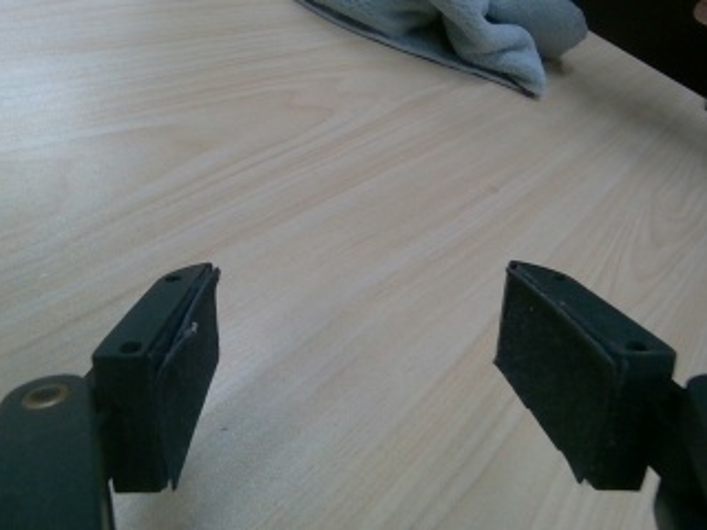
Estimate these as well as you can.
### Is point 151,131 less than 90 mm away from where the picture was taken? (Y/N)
N

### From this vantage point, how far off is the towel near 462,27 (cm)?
About 32.6 cm.

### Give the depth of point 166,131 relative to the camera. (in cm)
Close to 20.2 cm.

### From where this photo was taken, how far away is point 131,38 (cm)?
It's roughly 23.5 cm from the lens.

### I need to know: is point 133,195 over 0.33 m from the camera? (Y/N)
N

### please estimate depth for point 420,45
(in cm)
Approximately 34.2 cm.

